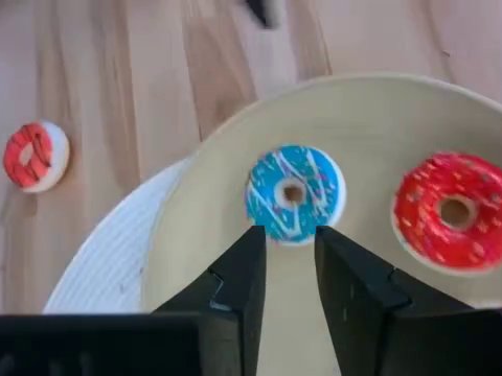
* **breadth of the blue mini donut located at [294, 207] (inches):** 2
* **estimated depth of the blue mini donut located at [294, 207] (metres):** 0.16
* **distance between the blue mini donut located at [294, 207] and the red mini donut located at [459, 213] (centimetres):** 7
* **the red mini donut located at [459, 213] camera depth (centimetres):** 14
